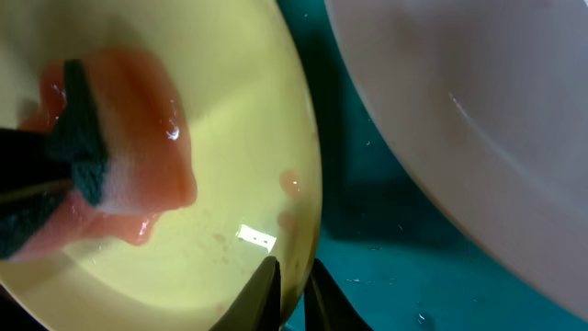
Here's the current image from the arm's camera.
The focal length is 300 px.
The forward distance from the fingertips along the tool axis to the yellow-green plate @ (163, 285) is 30 mm.
To line the gripper up with the yellow-green plate, it needs to move 60 mm left.
According to the wrist camera, the yellow-green plate sits relative to the claw's center line at 38 mm down.
